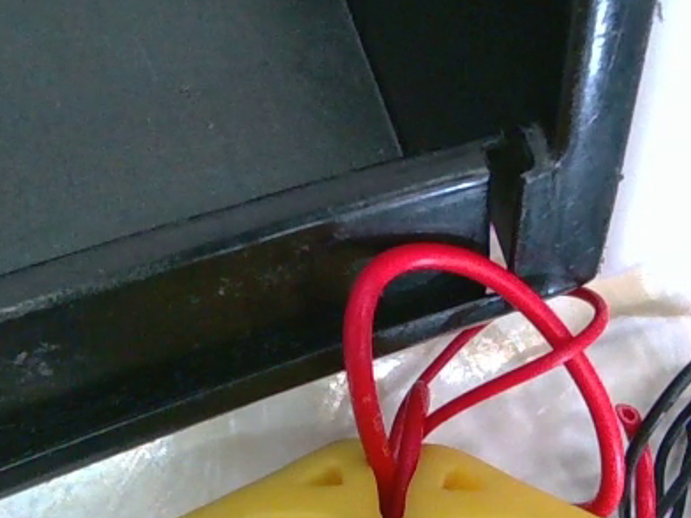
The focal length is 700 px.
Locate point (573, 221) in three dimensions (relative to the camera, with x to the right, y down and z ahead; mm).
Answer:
(27, -5, 81)

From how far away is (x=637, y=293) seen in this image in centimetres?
12.6

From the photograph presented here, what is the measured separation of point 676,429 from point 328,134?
0.08m

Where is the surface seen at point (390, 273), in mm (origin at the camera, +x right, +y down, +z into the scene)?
(5, 2, 74)

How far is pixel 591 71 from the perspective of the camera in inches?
2.67

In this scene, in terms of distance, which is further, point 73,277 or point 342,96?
point 342,96

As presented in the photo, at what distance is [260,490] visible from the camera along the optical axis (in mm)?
79

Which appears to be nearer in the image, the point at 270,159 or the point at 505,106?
the point at 505,106

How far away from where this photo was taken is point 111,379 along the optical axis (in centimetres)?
7.5

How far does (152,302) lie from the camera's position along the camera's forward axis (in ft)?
0.23

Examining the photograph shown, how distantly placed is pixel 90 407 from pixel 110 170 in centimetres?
4.8

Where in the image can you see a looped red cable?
(364,330)

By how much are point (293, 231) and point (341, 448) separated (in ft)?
0.11

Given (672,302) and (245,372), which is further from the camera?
(672,302)

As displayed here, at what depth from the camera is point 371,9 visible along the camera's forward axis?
113 millimetres

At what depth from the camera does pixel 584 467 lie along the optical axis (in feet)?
0.39

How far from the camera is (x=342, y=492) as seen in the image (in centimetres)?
7.8
